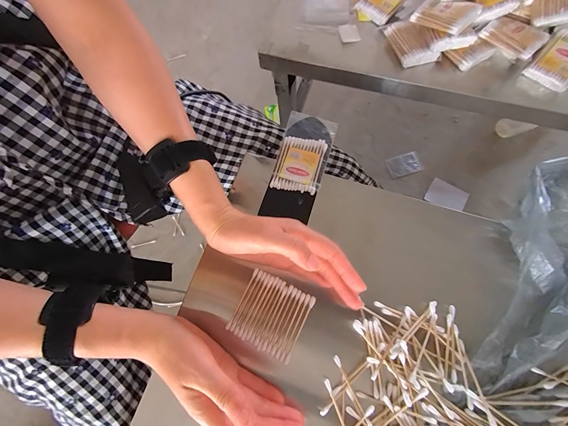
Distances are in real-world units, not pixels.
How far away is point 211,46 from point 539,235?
3.862ft

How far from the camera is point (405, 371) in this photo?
268 mm

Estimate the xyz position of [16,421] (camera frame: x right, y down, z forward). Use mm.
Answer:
(-725, 565, 754)

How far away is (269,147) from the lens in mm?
379

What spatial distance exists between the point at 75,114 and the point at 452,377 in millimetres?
475

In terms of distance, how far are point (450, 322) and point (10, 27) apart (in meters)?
0.507

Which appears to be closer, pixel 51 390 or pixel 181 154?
pixel 181 154

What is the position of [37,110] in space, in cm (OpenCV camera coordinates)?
(-22.9, -9.5, 25.8)

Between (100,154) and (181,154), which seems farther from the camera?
(100,154)

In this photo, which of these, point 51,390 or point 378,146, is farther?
point 378,146

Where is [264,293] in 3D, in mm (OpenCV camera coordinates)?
(-21, 87, 302)

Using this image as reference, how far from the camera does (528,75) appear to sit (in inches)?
15.34

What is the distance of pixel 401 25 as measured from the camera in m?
0.415

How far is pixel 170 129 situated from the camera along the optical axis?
261mm

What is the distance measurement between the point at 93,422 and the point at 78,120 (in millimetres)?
362

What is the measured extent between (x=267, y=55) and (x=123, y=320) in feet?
1.343

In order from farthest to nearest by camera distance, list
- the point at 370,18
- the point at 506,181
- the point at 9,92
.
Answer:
the point at 506,181 > the point at 370,18 > the point at 9,92

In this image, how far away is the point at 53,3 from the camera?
0.212 m

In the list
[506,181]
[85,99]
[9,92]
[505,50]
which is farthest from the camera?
[506,181]

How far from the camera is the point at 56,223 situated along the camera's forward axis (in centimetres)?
29.9

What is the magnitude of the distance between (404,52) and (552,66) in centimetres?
19.4

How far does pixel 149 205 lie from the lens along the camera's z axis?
275mm

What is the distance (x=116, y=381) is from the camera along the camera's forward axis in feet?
1.154
